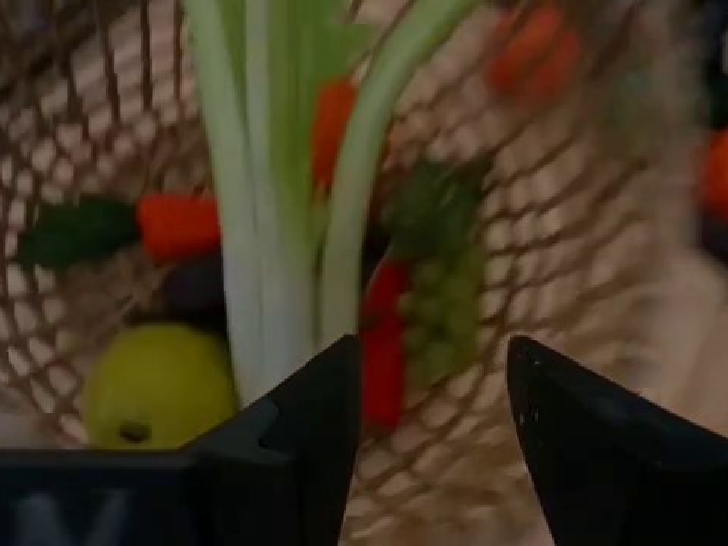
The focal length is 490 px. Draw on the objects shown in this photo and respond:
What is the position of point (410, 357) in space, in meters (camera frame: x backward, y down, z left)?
(-0.301, 0.052, -0.029)

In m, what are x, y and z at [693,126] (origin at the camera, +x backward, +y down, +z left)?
(-0.427, -0.134, -0.302)

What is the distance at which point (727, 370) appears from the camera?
1.138 feet

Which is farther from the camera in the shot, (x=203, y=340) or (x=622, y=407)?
(x=203, y=340)

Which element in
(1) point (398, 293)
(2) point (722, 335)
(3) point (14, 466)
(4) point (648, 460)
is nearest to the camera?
(3) point (14, 466)

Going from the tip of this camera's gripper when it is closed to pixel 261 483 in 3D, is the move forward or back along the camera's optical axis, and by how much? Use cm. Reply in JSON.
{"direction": "back", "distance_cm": 6.0}

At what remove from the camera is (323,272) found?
21.8 cm

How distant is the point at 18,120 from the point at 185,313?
18.5 centimetres

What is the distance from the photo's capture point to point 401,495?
28.7cm

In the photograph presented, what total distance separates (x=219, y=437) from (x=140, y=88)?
0.36 metres

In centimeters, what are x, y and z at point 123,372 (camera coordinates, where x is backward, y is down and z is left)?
(-24.0, 4.7, 11.4)

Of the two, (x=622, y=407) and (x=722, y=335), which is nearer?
(x=622, y=407)

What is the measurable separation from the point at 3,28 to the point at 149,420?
283 mm

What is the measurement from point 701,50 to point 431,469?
44.6 centimetres

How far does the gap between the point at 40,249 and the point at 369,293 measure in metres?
0.20

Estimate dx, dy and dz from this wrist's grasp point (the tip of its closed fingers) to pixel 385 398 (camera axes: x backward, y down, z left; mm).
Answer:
(-180, 54, 4)

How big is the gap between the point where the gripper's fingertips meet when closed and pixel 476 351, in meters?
0.22

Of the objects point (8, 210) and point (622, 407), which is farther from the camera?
point (8, 210)

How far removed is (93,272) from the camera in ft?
1.03

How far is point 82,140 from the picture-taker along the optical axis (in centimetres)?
33.8

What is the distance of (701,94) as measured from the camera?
432mm

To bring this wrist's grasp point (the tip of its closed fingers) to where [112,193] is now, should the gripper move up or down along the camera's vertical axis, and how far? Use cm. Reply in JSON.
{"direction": "up", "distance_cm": 7.2}

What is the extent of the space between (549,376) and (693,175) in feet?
1.33

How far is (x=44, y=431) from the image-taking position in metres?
0.28

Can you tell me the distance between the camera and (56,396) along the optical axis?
0.929 feet

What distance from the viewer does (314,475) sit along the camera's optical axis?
65 mm

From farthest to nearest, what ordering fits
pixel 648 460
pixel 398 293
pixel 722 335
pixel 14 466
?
pixel 722 335 → pixel 398 293 → pixel 648 460 → pixel 14 466
